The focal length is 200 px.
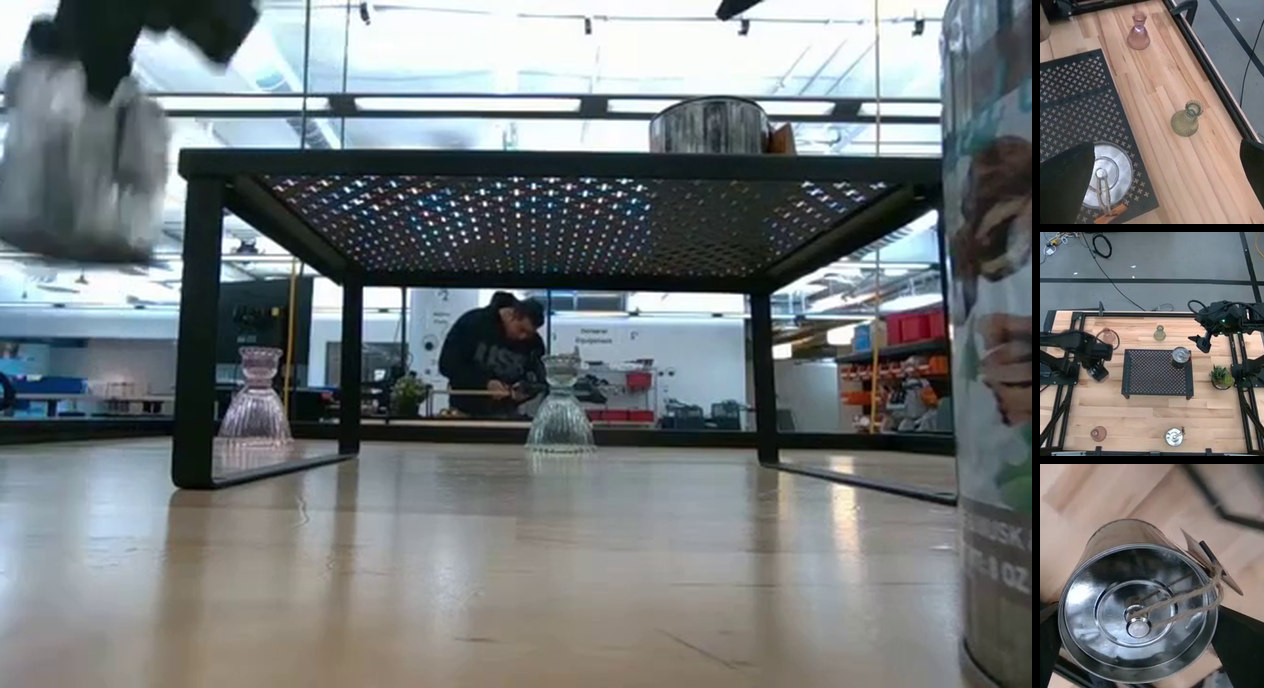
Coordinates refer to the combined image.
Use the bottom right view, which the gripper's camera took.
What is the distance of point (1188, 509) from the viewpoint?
0.285 meters

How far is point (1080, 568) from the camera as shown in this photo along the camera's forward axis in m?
0.080

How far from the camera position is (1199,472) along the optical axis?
269mm

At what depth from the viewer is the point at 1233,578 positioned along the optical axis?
13.64 inches

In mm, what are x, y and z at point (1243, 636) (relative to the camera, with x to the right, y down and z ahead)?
(35, 23, 84)

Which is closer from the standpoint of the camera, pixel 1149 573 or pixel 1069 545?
pixel 1149 573

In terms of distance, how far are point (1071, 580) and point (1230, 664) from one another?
0.077 m

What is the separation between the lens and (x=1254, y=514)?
31.1cm

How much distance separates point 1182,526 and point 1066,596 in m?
0.234

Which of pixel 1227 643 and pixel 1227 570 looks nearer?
pixel 1227 643

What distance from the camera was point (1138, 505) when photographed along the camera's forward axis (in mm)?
266

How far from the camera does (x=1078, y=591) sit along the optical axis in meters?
0.086

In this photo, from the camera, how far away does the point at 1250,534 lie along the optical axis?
32.1 cm

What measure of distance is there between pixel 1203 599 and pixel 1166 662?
3.8 centimetres

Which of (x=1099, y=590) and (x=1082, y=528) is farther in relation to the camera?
(x=1082, y=528)

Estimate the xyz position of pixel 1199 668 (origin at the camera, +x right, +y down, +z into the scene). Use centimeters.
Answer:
(9.2, 18.2, 41.3)

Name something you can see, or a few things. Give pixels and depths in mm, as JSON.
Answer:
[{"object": "shiny silver candle holder", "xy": [1136, 600], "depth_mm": 89}]

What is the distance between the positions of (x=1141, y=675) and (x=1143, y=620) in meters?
0.035
